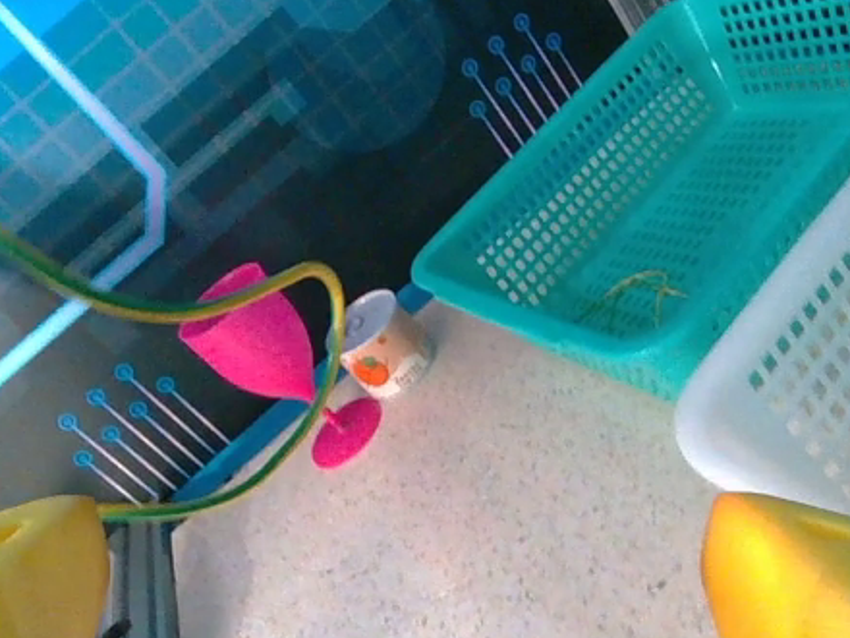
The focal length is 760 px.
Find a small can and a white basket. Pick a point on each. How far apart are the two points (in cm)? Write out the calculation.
Small can: pixel (391, 350), depth ≈ 63.1 cm
White basket: pixel (849, 395), depth ≈ 33.3 cm
Offset in the image plane ≈ 20.4 cm
Depth offset = 63.1 - 33.3 = 29.8 cm
Straight-line distance = sqrt(offset in the image plane^2 + depth offset^2) = sqrt(20.4^2 + 29.8^2) = 36.1 cm
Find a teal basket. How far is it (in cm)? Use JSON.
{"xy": [634, 225], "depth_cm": 61.1}
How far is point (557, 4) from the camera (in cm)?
79.4
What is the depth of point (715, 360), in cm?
32.2
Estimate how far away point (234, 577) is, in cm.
60.2
